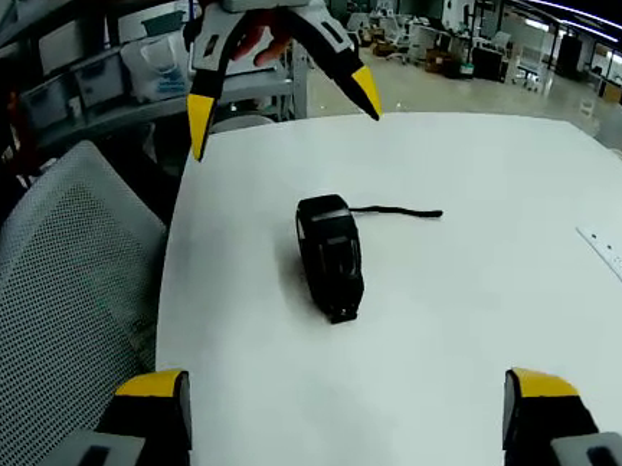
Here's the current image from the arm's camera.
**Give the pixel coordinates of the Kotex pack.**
no Kotex pack in this image

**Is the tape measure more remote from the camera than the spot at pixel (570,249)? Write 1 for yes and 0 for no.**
0

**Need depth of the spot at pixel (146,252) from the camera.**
33.7 cm

